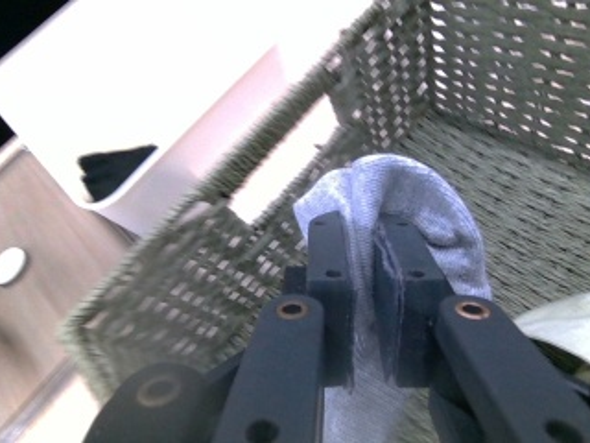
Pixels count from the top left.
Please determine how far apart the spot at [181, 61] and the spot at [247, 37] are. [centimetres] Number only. 8.1
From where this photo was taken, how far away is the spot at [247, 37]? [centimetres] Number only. 42.3
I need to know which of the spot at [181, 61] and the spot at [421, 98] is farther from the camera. spot at [181, 61]
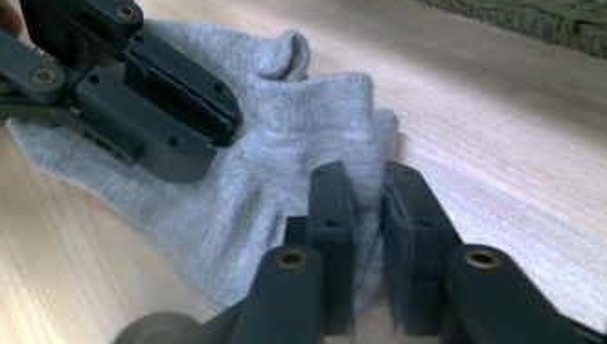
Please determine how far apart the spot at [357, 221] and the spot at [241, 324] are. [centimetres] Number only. 4.3
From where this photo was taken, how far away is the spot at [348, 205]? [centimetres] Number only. 7.8
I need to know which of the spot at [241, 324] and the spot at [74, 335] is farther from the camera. spot at [74, 335]
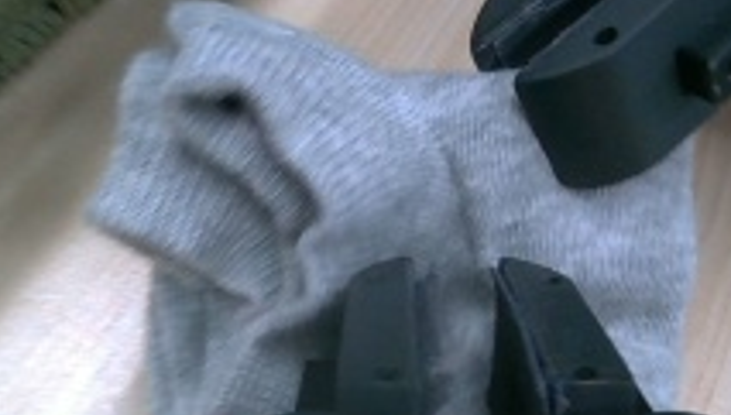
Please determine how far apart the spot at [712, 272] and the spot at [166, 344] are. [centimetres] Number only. 11.7
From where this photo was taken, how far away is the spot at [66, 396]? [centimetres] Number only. 11.1
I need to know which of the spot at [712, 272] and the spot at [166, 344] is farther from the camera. spot at [712, 272]
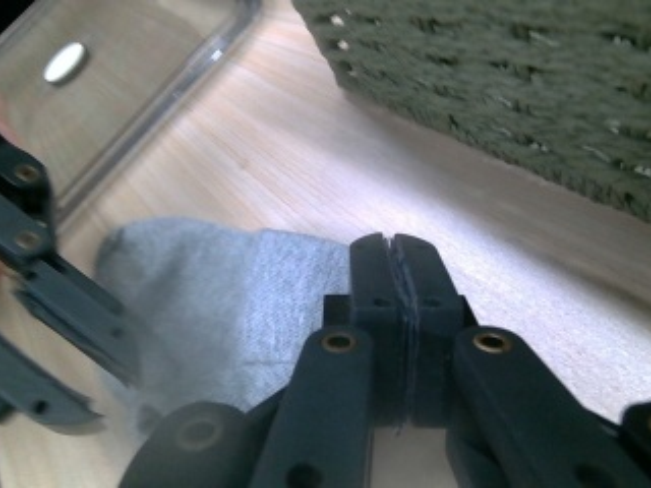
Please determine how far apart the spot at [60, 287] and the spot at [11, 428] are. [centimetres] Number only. 10.5
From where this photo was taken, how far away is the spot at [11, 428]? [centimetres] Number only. 18.3
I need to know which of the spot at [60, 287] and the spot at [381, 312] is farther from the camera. spot at [60, 287]
